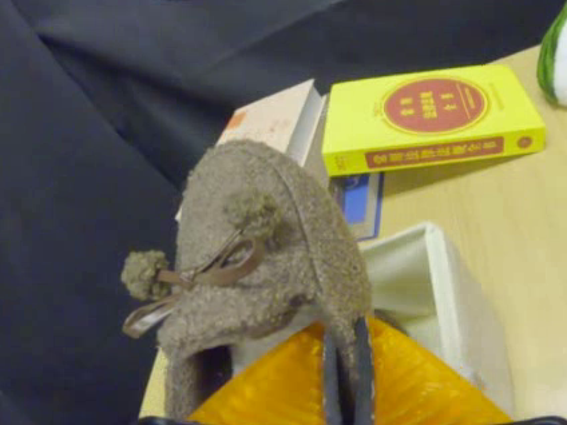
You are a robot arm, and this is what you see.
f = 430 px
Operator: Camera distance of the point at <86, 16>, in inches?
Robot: Roughly 31.5 in
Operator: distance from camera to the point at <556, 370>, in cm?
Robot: Roughly 28.0 cm
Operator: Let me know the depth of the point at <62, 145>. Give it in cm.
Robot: Roughly 87.8 cm
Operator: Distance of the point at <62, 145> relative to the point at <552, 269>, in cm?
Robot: Roughly 94.9 cm
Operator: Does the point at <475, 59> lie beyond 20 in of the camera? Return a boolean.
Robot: True
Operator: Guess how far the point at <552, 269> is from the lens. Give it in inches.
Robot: Roughly 13.6 in
